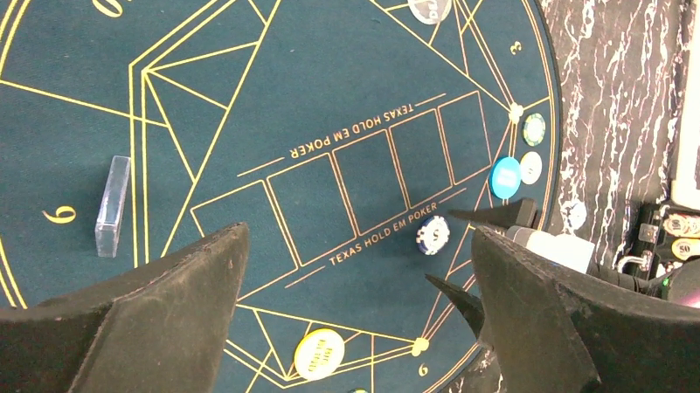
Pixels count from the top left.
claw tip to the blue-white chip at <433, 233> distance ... 27.3 cm
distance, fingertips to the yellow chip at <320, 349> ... 25.5 cm
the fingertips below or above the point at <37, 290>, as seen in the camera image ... above
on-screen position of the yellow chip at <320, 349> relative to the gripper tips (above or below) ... below
